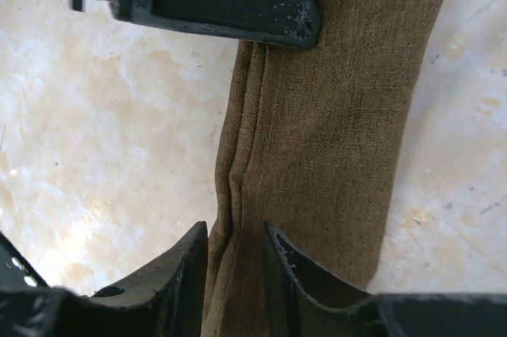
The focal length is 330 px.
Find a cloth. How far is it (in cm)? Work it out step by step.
Pixel: (319, 103)
Edge pixels: (217, 155), (390, 196)
Size in the image = √((390 − 217)² + (196 − 155)²) = 178 px
Actual size ≈ 8.5 cm
Depth = focal length × actual size / size in the image = 330 × 8.5 / 178 = 15.8 cm
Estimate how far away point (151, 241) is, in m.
0.201
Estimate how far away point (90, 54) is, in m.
0.194
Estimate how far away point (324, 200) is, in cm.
15.6
